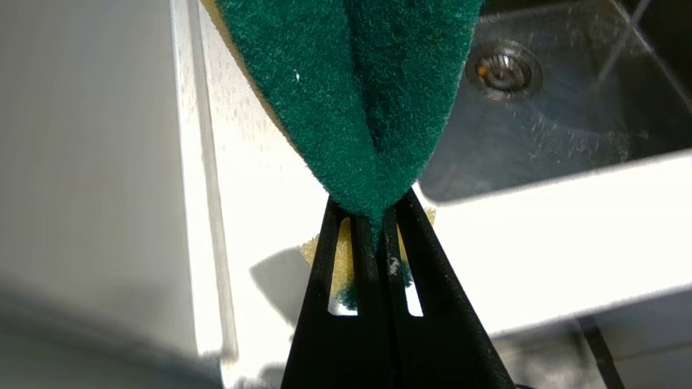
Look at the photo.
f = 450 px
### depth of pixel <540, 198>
34.7 cm

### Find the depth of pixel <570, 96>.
69.5 cm

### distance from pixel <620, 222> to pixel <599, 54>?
50.0 cm

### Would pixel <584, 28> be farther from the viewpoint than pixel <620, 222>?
Yes

